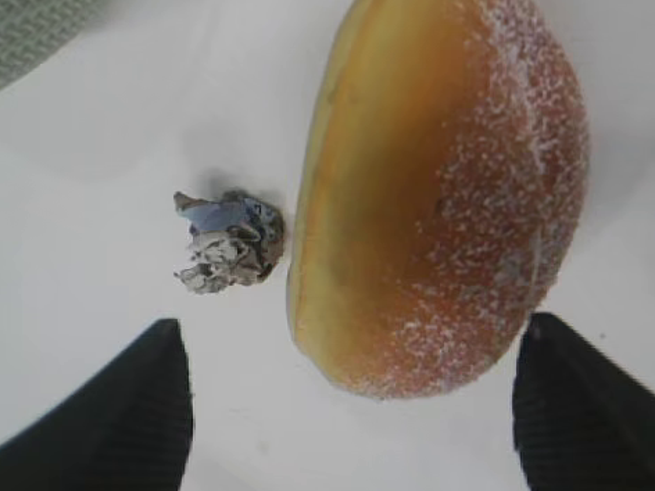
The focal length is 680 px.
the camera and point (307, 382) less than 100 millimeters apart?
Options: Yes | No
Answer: No
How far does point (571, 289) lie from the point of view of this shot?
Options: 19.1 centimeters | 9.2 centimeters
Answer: 19.1 centimeters
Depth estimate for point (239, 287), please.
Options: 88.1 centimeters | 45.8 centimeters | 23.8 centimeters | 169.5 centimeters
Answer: 23.8 centimeters
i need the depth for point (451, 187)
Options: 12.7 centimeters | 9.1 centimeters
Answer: 12.7 centimeters
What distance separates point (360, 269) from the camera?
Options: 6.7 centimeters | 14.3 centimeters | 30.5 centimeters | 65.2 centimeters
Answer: 14.3 centimeters
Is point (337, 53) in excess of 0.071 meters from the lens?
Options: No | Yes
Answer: Yes
